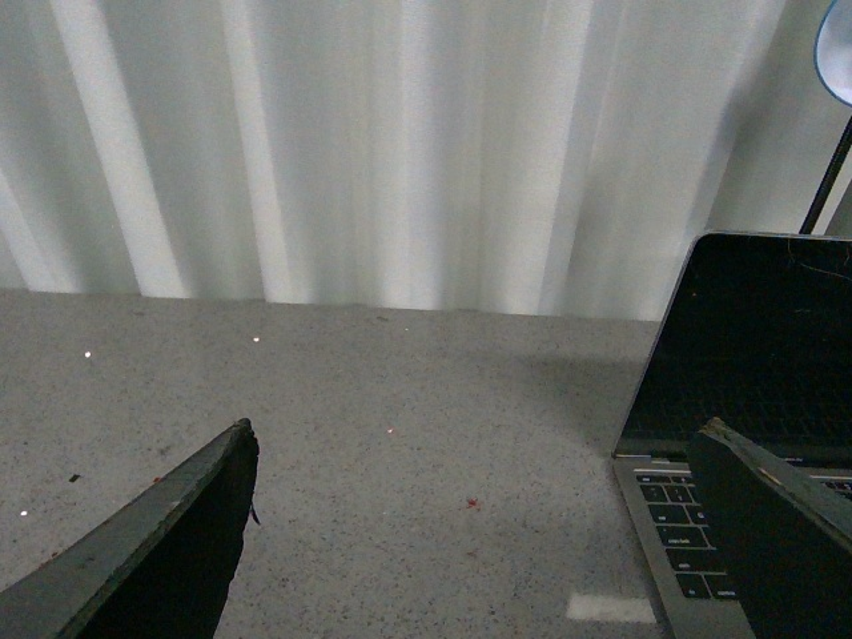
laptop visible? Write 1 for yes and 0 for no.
1
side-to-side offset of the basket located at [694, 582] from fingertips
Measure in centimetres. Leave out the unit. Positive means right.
No basket in this image
